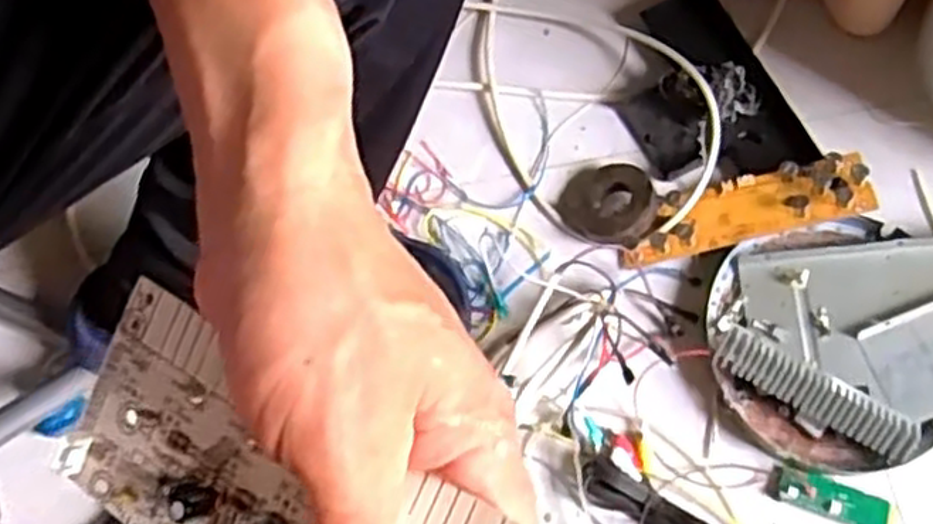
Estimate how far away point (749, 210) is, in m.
0.74
